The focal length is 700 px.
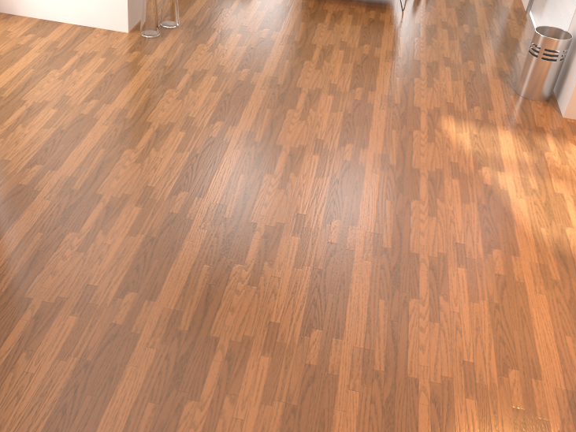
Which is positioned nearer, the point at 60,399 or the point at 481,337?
the point at 60,399

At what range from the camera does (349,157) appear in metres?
4.08

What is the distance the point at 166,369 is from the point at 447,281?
1.37m

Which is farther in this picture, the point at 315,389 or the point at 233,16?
the point at 233,16

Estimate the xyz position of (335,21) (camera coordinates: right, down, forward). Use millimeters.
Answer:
(391, -1616, 5838)

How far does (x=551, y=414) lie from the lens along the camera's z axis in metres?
2.70

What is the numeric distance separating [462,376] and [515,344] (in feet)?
1.09

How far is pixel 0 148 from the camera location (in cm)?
374

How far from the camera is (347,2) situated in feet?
20.5

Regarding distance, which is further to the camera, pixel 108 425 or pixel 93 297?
pixel 93 297

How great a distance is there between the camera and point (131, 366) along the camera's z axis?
8.67 feet

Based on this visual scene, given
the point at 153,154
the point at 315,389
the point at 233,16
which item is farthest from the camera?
the point at 233,16

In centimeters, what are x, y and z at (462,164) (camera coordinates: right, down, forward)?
(102, -30, 415)

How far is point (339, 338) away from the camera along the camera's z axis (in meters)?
2.89

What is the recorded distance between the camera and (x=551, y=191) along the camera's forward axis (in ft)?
13.2

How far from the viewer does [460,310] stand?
3.12 metres

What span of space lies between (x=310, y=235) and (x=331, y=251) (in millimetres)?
148

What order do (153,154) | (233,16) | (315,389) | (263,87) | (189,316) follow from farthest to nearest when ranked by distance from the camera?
(233,16) > (263,87) > (153,154) > (189,316) > (315,389)

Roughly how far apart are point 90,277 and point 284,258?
0.89 metres

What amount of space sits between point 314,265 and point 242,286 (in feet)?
1.24

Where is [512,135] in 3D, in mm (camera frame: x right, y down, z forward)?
(1425, -514, 4523)

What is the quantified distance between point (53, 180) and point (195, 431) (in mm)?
1715

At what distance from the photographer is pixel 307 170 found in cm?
391
